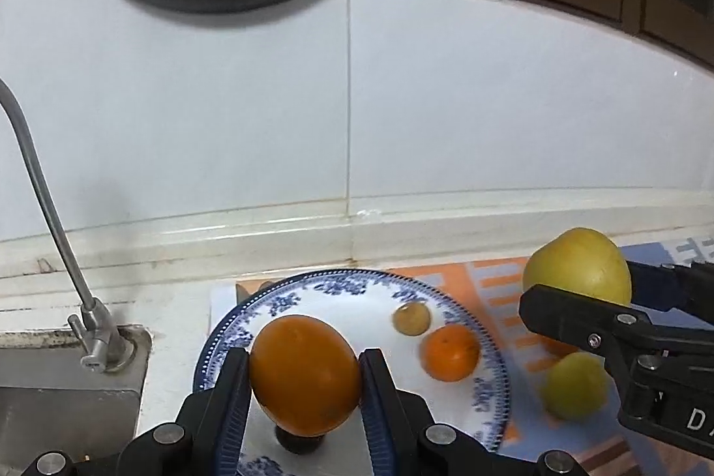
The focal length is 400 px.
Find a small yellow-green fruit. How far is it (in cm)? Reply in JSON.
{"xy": [574, 386], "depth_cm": 21.0}
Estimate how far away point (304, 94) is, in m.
0.292
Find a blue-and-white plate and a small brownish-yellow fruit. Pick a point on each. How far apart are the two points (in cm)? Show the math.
Blue-and-white plate: at (495, 392), depth ≈ 24.0 cm
Small brownish-yellow fruit: at (411, 319), depth ≈ 29.1 cm
Offset across the image ≈ 6.7 cm
Depth offset = 29.1 - 24.0 = 5.1 cm
Straight-line distance = sqrt(offset across the image^2 + depth offset^2) = sqrt(6.7^2 + 5.1^2) = 8.4 cm
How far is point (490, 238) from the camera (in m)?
0.381
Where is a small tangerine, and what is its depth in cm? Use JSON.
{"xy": [450, 351], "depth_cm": 24.6}
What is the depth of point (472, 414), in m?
0.232
